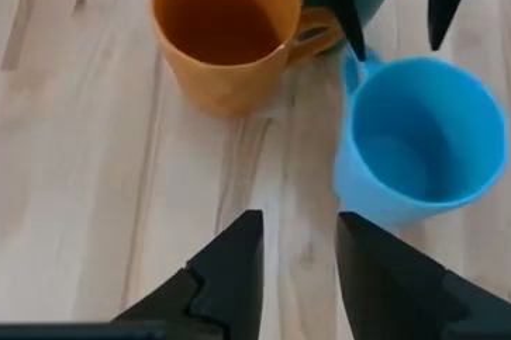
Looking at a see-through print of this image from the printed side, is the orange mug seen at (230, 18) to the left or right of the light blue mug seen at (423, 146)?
Left
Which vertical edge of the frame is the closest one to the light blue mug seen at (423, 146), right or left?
Right
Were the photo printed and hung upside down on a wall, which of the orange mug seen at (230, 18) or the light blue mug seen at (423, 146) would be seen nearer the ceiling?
The light blue mug
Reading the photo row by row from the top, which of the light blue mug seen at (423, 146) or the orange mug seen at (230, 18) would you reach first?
The orange mug
